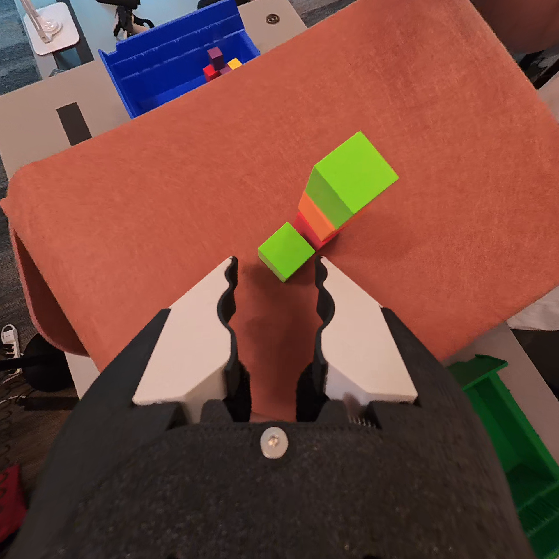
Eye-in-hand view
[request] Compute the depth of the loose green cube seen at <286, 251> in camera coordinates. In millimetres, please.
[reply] Close to 142mm.
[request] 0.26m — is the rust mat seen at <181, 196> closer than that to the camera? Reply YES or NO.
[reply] YES
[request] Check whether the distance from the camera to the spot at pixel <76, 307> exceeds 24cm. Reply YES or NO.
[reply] NO
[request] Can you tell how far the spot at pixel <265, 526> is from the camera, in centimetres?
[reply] Its depth is about 3.9cm.
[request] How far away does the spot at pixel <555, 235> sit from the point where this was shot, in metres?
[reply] 0.174m.
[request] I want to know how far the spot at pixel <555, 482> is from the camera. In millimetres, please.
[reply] 348mm or so.
